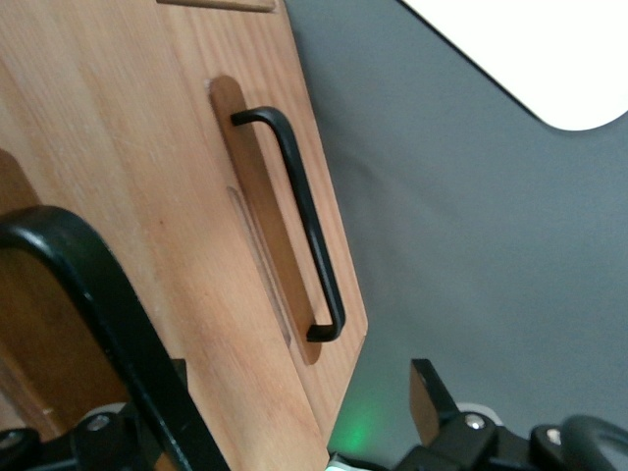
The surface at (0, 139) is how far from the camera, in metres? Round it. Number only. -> 0.11
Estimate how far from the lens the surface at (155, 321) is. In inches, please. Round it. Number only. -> 6
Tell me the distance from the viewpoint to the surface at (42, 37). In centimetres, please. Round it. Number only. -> 13
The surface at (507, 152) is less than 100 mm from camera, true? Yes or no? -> No
